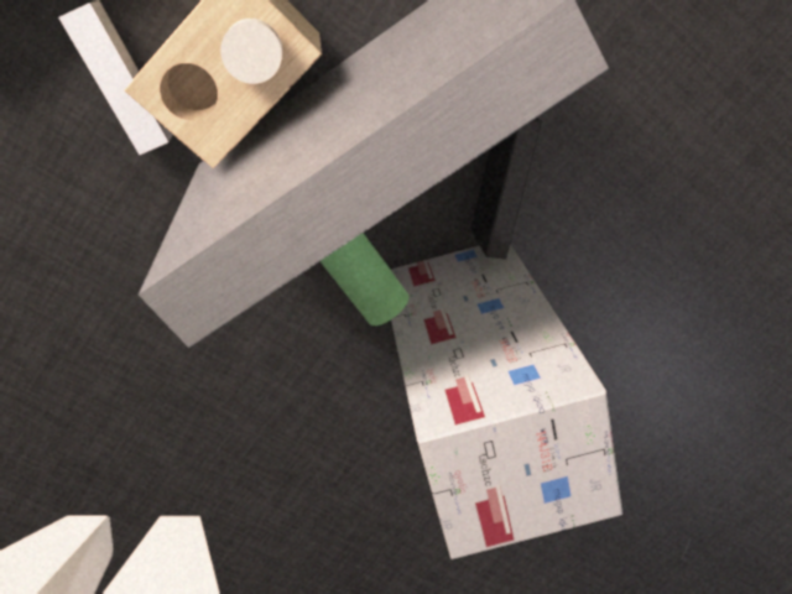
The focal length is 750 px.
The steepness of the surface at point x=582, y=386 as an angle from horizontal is 90°.
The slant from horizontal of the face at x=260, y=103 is 0°.
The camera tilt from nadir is 27°.
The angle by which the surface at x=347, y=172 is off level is 0°.
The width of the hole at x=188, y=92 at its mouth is 2.2 centimeters.
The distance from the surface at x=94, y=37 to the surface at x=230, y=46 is 9.0 centimeters.
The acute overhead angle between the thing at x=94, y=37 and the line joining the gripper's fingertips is 68°.
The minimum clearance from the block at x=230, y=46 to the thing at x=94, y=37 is 0.9 centimeters.
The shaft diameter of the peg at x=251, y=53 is 2.2 centimeters.
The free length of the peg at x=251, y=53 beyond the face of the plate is 1.1 centimeters.
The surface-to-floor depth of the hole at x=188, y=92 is 1.9 centimeters.
